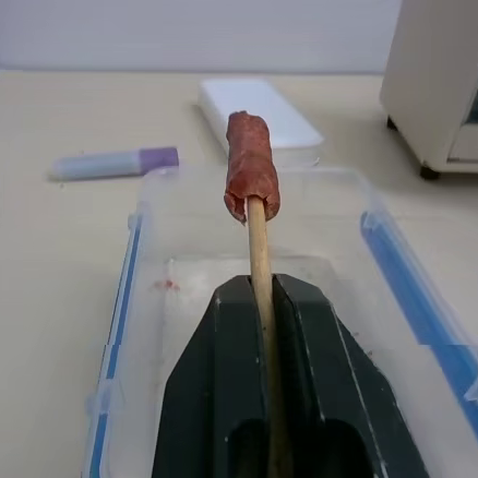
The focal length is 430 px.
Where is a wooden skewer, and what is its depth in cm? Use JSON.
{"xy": [279, 474], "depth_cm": 6.7}
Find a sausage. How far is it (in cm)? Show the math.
Pixel: (252, 177)
Edges: (228, 167), (274, 167)
Size in the image = 274 − 228 = 46 px
Real size ≈ 1.4 cm
Distance = focal length × real size ÷ size in the image = 430 × 1.4 ÷ 46 = 13.1 cm
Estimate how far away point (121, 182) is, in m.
0.364
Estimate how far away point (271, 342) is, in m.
0.079
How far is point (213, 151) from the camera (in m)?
0.414
